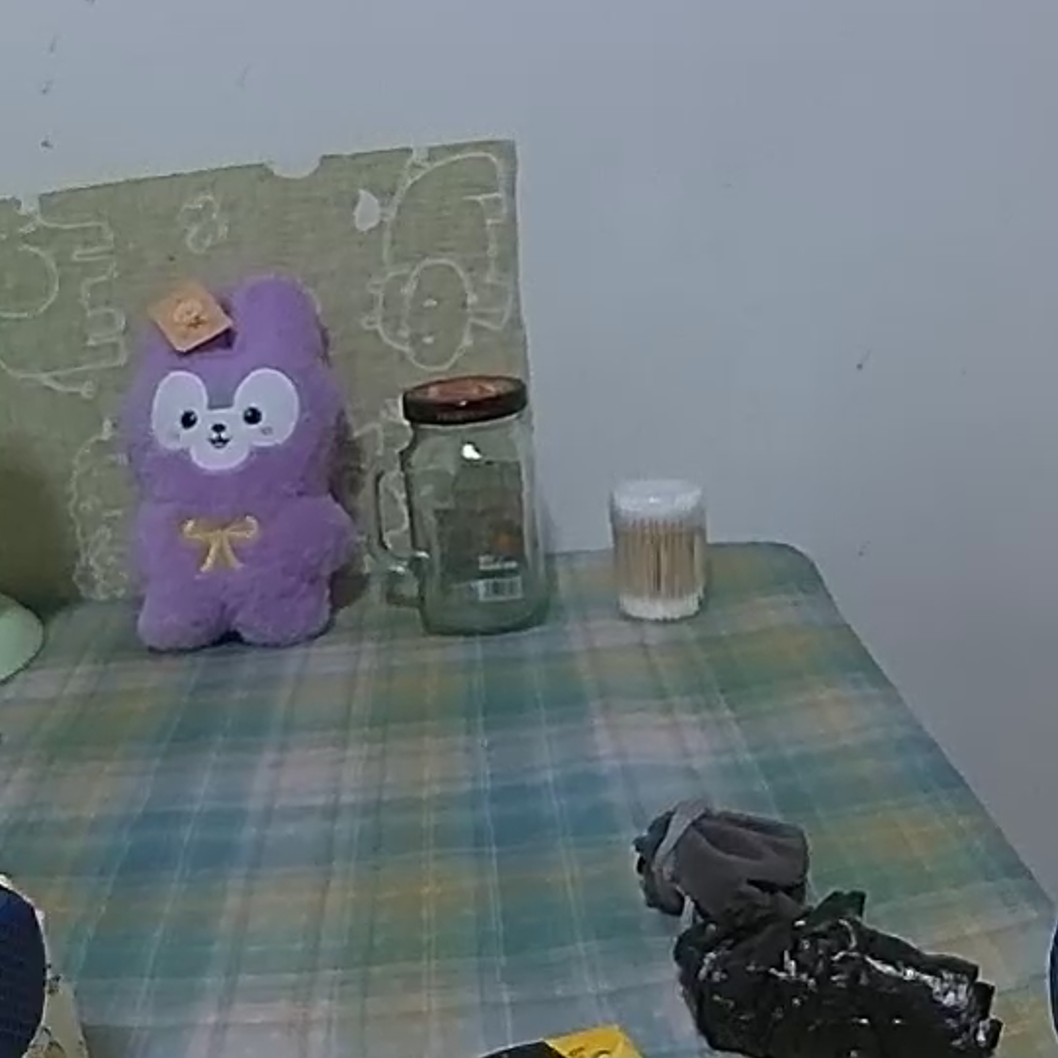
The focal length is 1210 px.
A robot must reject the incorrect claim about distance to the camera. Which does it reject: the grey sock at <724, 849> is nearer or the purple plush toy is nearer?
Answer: the purple plush toy is nearer
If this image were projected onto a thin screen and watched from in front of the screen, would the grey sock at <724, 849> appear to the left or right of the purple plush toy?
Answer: right
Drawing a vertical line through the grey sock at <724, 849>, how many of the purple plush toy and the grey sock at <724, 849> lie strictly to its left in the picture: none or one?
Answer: one
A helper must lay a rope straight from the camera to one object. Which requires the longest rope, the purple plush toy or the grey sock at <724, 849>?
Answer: the purple plush toy
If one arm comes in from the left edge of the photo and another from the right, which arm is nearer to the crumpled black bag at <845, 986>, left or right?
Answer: right
